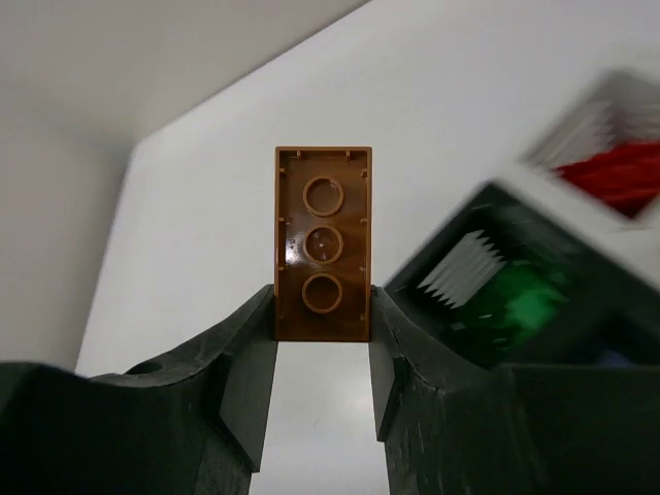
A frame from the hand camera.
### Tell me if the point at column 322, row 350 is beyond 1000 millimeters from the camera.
Nope

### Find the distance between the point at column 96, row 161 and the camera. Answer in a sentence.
The distance from the camera to the point at column 96, row 161 is 92.2 centimeters.

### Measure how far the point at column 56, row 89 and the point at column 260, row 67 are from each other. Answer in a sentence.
Between the point at column 56, row 89 and the point at column 260, row 67, the distance is 37.9 centimeters.

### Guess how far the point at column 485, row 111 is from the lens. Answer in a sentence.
From the lens, the point at column 485, row 111 is about 42.0 centimeters away.

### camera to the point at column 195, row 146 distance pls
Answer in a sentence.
The camera is separated from the point at column 195, row 146 by 73.8 centimeters.

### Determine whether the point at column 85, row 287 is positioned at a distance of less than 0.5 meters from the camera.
Nope

